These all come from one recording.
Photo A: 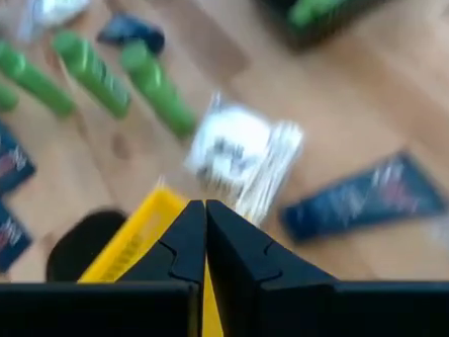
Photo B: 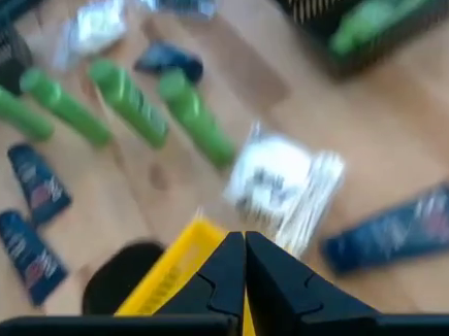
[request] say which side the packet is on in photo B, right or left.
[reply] right
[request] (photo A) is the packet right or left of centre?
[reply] right
